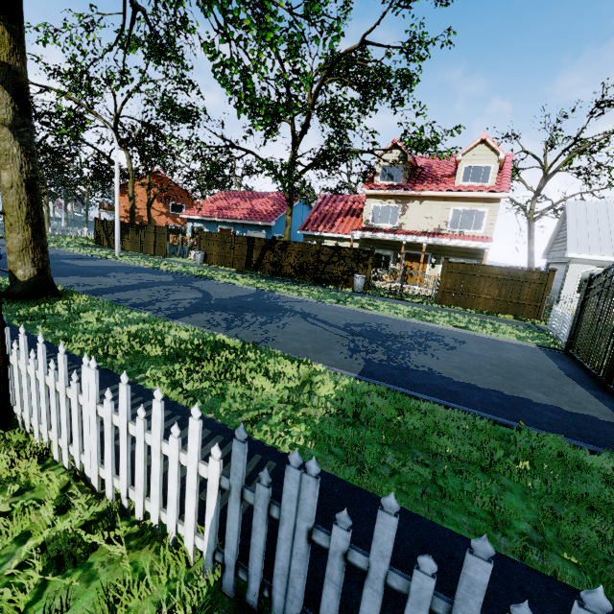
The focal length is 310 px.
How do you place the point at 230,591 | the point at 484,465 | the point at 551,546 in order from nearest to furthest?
the point at 230,591 < the point at 551,546 < the point at 484,465

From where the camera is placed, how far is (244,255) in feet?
70.9

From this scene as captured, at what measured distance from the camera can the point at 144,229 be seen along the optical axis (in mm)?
26125

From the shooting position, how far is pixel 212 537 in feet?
6.68

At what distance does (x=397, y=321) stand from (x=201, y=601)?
34.8 feet

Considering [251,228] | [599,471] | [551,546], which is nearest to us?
[551,546]

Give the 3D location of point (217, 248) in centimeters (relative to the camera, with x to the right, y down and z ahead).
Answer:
(-662, -429, 2267)

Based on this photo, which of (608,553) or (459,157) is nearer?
(608,553)

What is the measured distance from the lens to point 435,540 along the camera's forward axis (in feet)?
8.55

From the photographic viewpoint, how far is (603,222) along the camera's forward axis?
1712 cm

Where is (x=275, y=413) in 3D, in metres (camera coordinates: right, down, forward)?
(-0.44, 1.50, 4.30)

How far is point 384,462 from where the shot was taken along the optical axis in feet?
11.6

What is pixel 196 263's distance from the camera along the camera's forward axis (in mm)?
23531

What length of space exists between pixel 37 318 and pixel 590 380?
1313 centimetres

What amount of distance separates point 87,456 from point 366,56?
2284cm

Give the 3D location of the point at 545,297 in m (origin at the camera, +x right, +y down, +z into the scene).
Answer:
(10.81, -0.41, 13.92)

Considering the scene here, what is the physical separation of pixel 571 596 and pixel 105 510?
12.0ft

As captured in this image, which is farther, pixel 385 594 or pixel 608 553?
pixel 608 553

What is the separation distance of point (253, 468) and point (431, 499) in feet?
5.90

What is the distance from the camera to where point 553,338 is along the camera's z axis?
38.1 ft

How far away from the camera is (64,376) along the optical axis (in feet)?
8.91

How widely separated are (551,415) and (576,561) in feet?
11.6

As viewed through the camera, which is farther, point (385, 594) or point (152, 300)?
point (152, 300)
